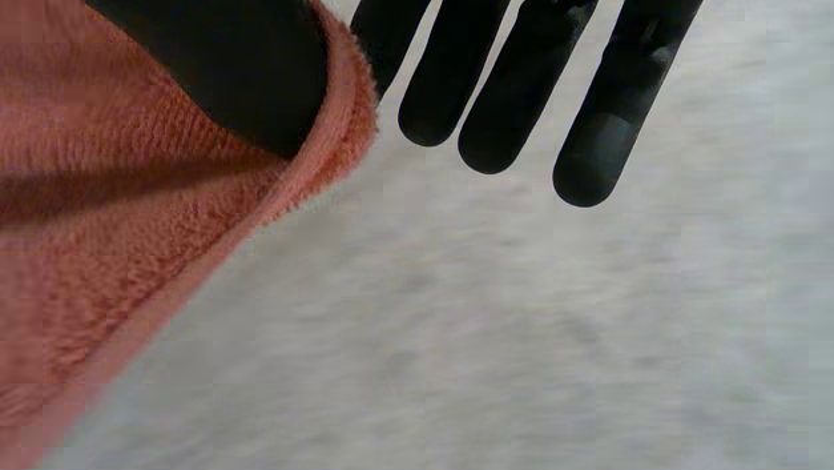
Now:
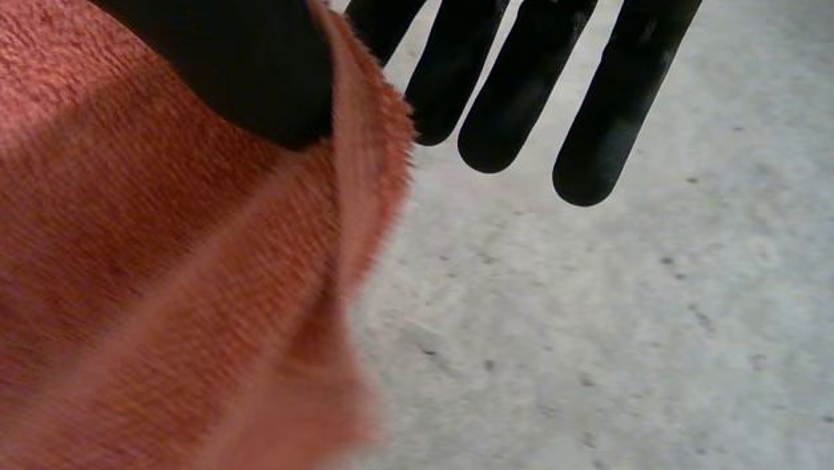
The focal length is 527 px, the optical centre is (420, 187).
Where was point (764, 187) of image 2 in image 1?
out of view
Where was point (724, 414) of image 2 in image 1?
out of view
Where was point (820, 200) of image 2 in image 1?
out of view
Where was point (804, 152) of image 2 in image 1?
out of view
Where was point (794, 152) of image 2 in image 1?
out of view
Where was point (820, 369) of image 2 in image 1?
out of view
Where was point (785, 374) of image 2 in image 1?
out of view
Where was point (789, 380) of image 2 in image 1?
out of view
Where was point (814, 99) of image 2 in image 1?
out of view
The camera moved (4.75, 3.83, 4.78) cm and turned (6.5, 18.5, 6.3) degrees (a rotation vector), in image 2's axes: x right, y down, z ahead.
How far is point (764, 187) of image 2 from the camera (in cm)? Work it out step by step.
Match in image 1: out of view, so can't triangulate
Depth ≈ 72.4 cm
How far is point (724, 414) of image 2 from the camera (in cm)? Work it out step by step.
Match in image 1: out of view, so can't triangulate
Depth ≈ 57.4 cm
